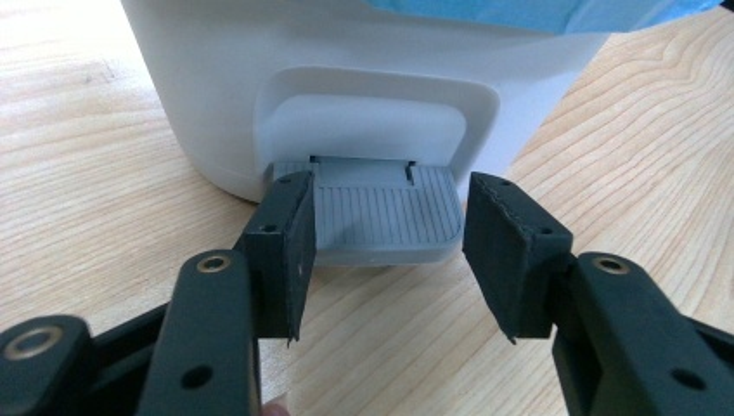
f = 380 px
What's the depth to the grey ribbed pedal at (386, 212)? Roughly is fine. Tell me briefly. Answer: It's about 13 cm away.
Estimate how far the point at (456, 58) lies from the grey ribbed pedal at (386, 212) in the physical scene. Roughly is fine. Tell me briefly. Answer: About 6 cm.
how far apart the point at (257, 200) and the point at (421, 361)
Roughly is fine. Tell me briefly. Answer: ~9 cm
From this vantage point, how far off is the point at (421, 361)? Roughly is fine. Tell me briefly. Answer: Estimated at 13 cm.
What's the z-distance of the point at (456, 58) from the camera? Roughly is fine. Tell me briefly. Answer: Roughly 10 cm.
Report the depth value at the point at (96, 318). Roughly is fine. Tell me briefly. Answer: That's 13 cm.
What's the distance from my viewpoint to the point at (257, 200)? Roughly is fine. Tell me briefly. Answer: About 16 cm from the camera.
